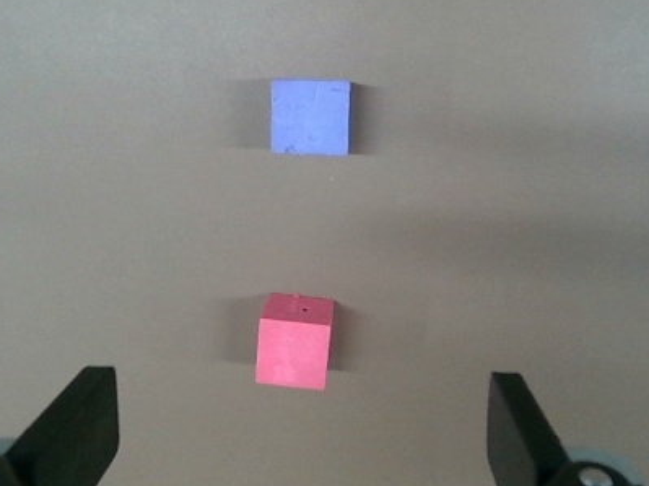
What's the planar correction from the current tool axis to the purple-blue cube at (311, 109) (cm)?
left 1.6, then up 8.0
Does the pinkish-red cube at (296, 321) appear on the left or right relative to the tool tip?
left
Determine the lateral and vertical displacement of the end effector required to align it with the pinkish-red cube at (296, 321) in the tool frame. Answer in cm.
left 3.0, then down 9.7
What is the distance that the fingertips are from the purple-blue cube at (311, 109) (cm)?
35.1
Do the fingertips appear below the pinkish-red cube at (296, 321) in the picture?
yes
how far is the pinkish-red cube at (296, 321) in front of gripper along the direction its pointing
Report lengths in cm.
35.8
